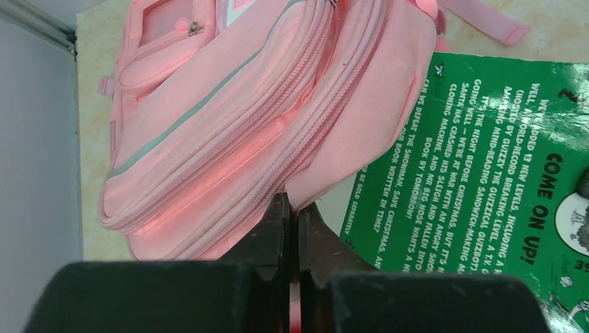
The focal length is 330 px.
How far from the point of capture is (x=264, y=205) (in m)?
0.14

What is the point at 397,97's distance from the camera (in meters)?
0.13

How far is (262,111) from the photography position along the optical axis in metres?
0.14

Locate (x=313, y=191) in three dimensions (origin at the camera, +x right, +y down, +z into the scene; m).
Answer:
(0.007, 0.009, 0.127)

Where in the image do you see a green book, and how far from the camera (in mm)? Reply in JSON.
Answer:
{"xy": [501, 176], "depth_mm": 162}

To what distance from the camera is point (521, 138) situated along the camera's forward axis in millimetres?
160

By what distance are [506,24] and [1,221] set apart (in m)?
0.65

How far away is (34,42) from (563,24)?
28.94 inches

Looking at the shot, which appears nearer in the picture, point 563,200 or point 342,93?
point 342,93

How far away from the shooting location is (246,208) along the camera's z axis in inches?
5.37

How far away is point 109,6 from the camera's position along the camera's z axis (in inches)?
21.20

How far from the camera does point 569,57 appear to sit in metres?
0.33

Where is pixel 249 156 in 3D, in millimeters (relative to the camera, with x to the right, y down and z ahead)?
(-20, -4, 148)

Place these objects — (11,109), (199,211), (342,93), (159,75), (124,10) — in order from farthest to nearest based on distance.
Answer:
(124,10) > (11,109) > (159,75) > (199,211) > (342,93)

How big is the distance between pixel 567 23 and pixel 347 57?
1.138 feet

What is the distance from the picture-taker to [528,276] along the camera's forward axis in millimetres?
153

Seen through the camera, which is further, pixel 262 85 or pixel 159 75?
pixel 159 75

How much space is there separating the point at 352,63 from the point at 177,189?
9.4 centimetres
